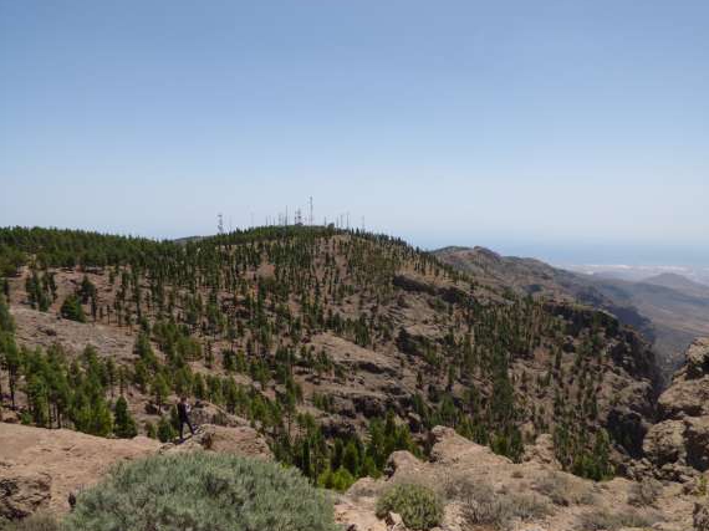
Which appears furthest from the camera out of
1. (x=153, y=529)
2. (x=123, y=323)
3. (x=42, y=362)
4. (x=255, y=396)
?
(x=123, y=323)

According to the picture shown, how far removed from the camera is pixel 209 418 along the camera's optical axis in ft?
86.2

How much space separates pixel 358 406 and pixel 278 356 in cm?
1653

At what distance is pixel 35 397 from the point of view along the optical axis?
34228 millimetres

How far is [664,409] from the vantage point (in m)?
24.2

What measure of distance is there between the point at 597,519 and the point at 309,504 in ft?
40.6

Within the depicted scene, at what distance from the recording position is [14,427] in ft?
62.6

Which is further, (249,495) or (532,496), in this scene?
(532,496)

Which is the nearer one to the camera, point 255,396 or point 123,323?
point 255,396

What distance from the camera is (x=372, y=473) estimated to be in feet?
136

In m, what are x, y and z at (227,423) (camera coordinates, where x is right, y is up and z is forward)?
(-7.38, -9.16, 25.93)

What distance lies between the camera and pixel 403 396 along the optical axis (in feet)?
262

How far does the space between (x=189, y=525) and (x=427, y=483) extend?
41.3 ft

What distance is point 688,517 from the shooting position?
51.7 ft

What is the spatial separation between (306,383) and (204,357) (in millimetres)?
16525

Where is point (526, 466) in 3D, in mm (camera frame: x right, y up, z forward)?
(9332, -10954, 24504)

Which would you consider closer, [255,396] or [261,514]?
[261,514]

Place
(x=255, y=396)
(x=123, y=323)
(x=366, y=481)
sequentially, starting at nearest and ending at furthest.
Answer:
(x=366, y=481), (x=255, y=396), (x=123, y=323)

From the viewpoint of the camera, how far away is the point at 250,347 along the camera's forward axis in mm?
77639

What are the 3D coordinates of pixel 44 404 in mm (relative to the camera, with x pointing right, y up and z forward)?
(-24306, -10942, 34947)

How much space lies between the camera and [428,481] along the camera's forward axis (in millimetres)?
19124

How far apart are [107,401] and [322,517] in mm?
39377

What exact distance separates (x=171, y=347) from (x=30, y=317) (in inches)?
663
